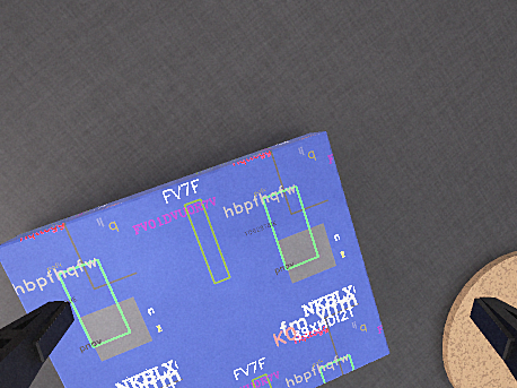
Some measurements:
- How far past the fingertips, in the pointing direction, is the box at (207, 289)? Round it.
- 3 centimetres.
- How far past the fingertips, in the pointing direction, is the coaster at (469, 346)? Round it.
- 6 centimetres.
- How far past the fingertips, in the pointing direction, is pixel (35, 302)? Round it.
- 2 centimetres.
- How far past the fingertips, in the pointing direction, is pixel (85, 263)? Round it.
- 3 centimetres.
- How far past the fingertips, in the pointing direction, is pixel (235, 225)? Round it.
- 4 centimetres.
- How far must I translate sideways so my jaws align with the coaster? Round it.
- Right by 10 centimetres.
- Determine whether the gripper is lined up with the box to a tolerance of 4 centimetres. (yes/no)
- Yes.
